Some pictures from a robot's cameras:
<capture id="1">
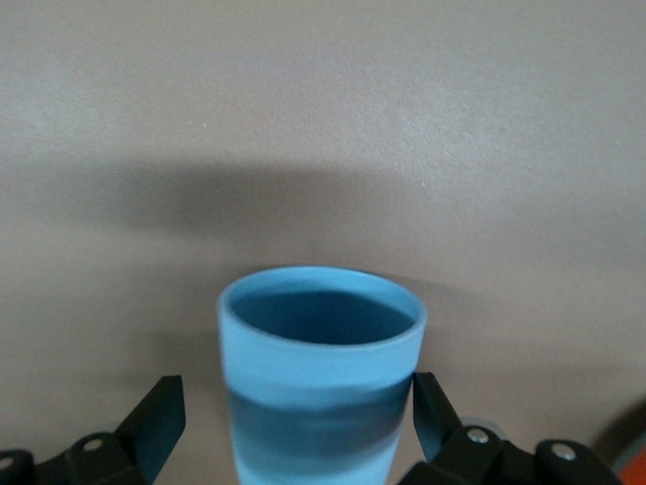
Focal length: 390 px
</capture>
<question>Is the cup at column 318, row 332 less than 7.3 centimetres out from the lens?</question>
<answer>No.</answer>
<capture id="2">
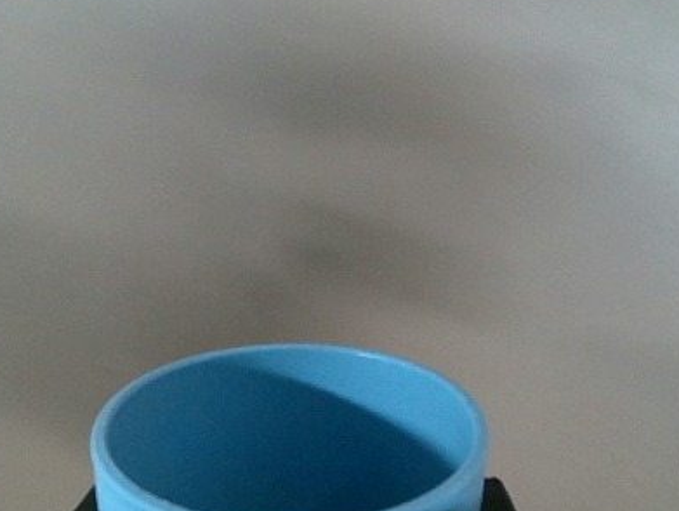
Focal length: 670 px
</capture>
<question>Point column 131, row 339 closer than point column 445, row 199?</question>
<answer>No.</answer>
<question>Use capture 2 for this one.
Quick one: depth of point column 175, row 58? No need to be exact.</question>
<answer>Point column 175, row 58 sits about 31 centimetres away.</answer>
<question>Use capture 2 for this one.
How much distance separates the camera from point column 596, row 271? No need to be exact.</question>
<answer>Its depth is about 28 centimetres.</answer>
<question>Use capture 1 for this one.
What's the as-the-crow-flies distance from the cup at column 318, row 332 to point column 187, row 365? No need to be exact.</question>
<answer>It's about 7 centimetres.</answer>
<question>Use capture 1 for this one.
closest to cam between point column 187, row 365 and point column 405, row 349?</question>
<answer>It's point column 405, row 349.</answer>
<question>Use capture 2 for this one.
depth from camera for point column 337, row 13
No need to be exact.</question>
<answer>Around 29 centimetres.</answer>
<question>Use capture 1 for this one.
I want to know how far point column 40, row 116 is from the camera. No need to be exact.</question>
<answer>17 centimetres or so.</answer>
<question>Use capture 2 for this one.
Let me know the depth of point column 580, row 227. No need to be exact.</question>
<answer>Roughly 28 centimetres.</answer>
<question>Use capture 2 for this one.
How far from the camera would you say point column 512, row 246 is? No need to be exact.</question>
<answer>Looks like 29 centimetres.</answer>
